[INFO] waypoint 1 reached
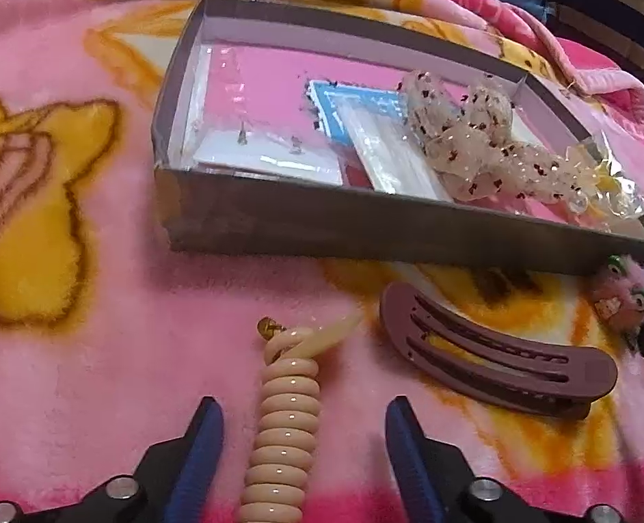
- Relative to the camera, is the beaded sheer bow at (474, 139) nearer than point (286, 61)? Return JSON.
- {"value": true}
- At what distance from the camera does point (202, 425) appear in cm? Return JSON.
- {"value_cm": 9.7}
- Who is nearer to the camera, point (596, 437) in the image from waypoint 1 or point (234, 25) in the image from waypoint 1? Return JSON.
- {"value": "point (596, 437) in the image from waypoint 1"}
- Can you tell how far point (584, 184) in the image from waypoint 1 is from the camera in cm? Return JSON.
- {"value_cm": 24.1}
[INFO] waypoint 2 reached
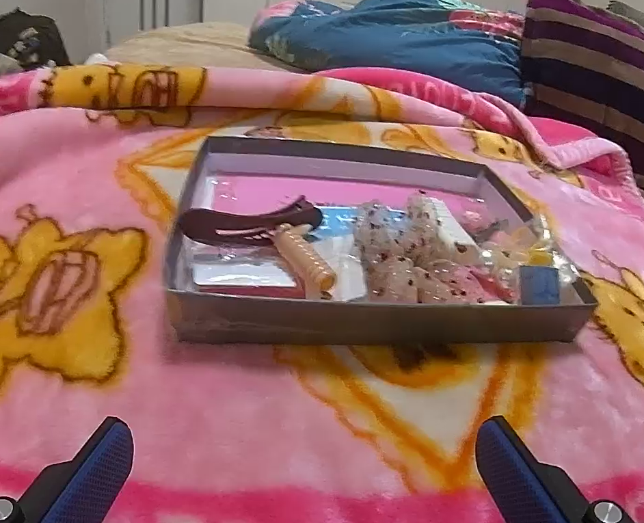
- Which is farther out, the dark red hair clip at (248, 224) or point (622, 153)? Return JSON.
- {"value": "point (622, 153)"}
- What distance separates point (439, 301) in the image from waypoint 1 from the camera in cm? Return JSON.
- {"value_cm": 17.4}
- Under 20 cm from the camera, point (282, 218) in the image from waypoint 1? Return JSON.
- {"value": true}
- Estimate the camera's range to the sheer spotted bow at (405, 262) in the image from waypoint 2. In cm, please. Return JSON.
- {"value_cm": 27.5}
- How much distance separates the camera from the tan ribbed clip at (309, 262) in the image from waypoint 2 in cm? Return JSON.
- {"value_cm": 26.2}
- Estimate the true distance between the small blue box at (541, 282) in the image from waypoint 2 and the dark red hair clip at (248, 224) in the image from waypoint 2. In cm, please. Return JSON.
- {"value_cm": 21.2}
